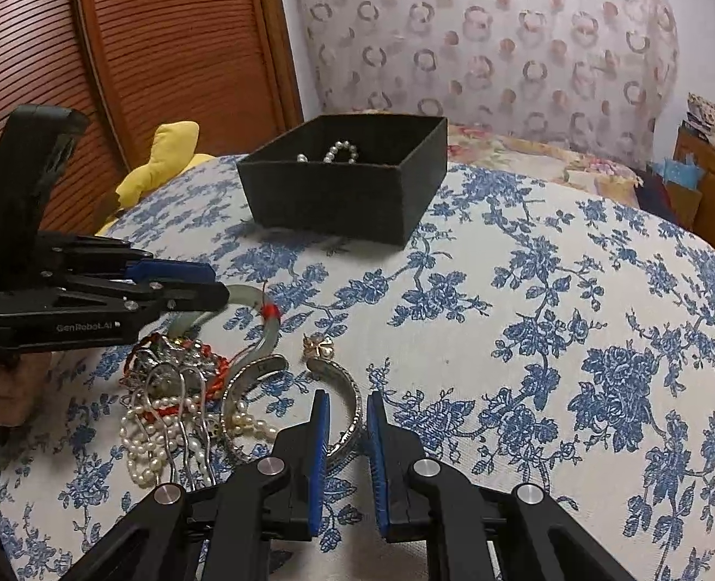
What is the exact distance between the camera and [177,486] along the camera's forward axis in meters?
0.062

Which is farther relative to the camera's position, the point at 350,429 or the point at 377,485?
the point at 350,429

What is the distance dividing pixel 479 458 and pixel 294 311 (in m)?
0.124

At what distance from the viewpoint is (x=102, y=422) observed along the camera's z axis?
0.142 metres

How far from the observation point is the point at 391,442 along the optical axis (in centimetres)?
9.0

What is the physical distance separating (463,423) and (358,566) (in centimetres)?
7.2

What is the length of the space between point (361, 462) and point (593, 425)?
106 millimetres

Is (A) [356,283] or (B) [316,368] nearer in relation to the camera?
(B) [316,368]

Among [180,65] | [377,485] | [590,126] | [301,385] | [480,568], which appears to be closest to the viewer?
[480,568]

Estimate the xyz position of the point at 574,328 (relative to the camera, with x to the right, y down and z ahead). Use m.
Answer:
(0.118, 0.018, 0.154)

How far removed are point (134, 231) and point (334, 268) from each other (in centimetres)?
26.4

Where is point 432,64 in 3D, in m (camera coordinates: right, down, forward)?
(0.451, -1.366, 1.647)

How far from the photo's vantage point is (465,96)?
5.606 ft

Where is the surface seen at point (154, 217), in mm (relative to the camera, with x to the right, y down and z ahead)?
(-229, -88, 327)

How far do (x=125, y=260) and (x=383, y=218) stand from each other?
167 millimetres

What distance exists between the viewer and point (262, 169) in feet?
0.724

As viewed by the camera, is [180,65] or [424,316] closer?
[424,316]

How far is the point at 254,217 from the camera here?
0.858ft

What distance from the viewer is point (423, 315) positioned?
0.174m

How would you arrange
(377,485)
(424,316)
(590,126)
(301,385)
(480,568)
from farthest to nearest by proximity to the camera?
(590,126) → (424,316) → (301,385) → (377,485) → (480,568)

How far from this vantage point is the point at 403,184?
0.189 m

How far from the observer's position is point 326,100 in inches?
82.10

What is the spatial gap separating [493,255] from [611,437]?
133mm
